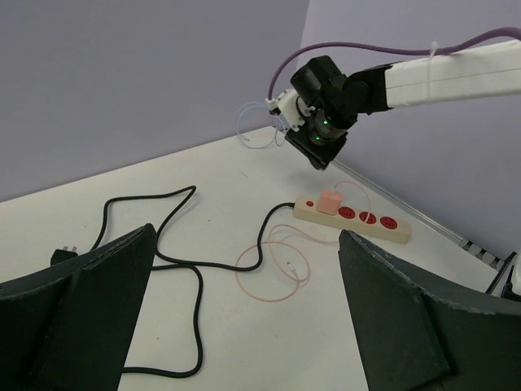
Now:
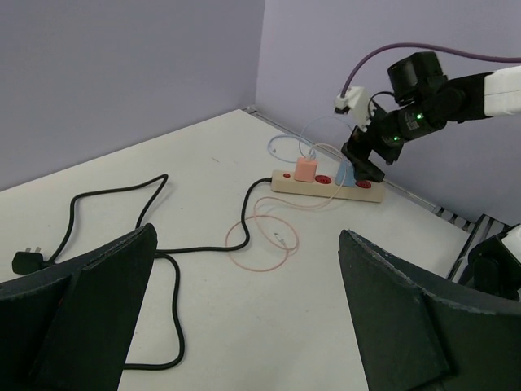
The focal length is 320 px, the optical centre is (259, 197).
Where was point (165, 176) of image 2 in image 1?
[193, 187]
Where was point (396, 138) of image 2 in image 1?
moved
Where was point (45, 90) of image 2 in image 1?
[93, 99]
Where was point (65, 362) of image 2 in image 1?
on the gripper
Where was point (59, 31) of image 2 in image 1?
[111, 47]
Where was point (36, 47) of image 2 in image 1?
[90, 61]
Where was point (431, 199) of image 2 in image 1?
[460, 233]
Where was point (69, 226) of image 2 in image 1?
[102, 229]
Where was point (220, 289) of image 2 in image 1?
[240, 304]
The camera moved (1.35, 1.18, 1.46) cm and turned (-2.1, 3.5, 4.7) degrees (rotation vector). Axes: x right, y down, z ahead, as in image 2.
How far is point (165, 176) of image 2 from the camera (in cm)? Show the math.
Same point in image 1: (193, 187)
Lens distortion: small
Without the rotation = (193, 187) rotated by (2.1, -3.5, -4.7) degrees = (171, 181)
Shift in x = 171 - 165 = 6 px, too small to triangulate
Depth by eye ≈ 67.7 cm
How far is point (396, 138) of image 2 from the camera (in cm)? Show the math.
Same point in image 1: it moved, so can't triangulate
Depth by eye ≈ 52.6 cm
